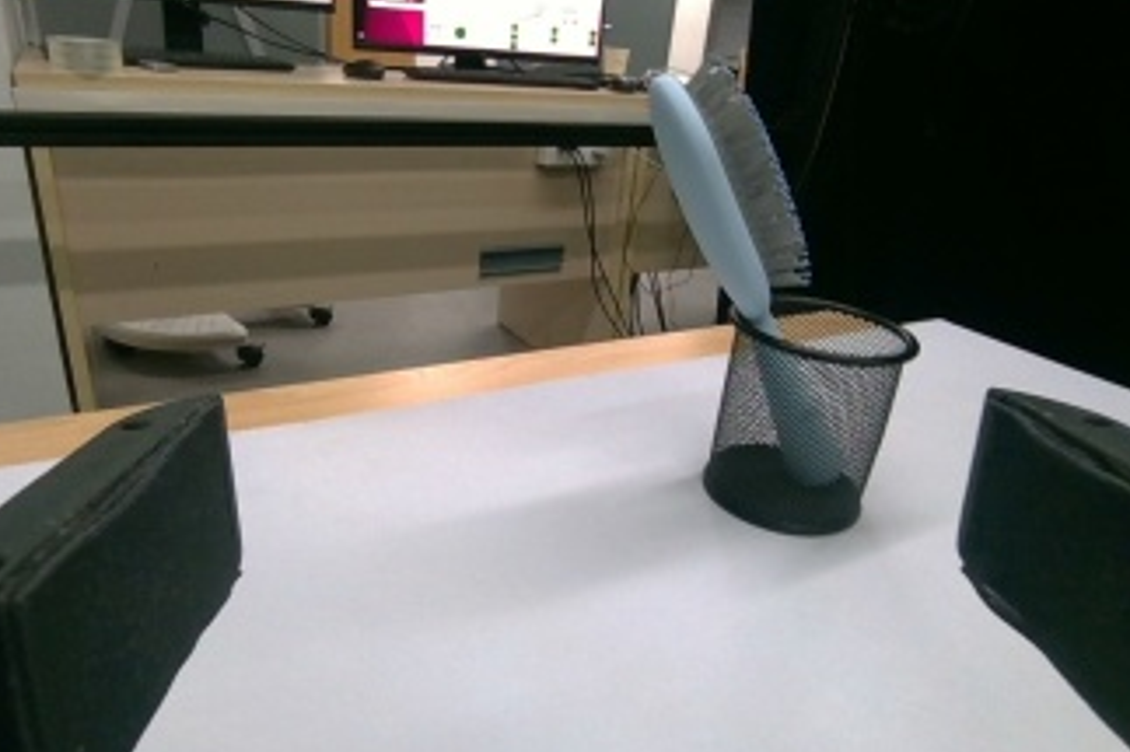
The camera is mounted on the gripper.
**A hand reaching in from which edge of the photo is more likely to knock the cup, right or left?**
Right

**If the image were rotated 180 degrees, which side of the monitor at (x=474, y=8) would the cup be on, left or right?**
Left

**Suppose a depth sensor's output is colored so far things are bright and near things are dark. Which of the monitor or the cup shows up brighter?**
The monitor

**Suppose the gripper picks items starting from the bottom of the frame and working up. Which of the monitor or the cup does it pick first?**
The cup

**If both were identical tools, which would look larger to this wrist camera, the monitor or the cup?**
The cup

